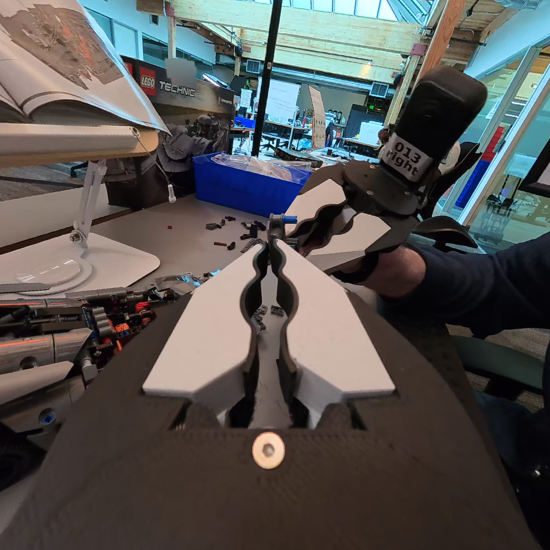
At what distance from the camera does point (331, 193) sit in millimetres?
213

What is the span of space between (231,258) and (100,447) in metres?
0.408

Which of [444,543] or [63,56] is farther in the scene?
[63,56]

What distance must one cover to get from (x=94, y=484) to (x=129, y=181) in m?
0.586

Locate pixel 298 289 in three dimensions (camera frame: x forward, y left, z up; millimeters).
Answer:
(97, -8, -5)

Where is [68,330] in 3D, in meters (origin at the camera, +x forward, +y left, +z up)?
(0.182, 0.147, -0.039)

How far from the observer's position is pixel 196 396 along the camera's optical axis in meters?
0.063

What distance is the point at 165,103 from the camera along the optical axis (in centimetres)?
51.0

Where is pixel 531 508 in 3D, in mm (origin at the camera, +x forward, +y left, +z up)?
(264, -250, -227)

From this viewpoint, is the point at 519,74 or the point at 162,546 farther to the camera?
the point at 519,74

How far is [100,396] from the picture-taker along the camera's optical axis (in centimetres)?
6.2

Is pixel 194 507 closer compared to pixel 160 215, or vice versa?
pixel 194 507

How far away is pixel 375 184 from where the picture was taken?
0.227m

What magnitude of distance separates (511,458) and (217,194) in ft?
2.270

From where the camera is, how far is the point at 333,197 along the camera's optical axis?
0.688ft

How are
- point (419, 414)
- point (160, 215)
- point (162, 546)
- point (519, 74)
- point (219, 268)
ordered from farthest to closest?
point (519, 74) → point (160, 215) → point (219, 268) → point (419, 414) → point (162, 546)

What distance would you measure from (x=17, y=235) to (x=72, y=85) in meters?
0.260

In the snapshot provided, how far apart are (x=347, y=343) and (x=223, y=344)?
3.6cm

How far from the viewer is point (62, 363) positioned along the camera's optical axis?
0.164 metres

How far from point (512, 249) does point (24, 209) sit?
0.797m

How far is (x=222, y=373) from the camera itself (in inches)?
2.66

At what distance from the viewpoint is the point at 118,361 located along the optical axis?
70 millimetres

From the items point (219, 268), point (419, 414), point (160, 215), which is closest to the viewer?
point (419, 414)
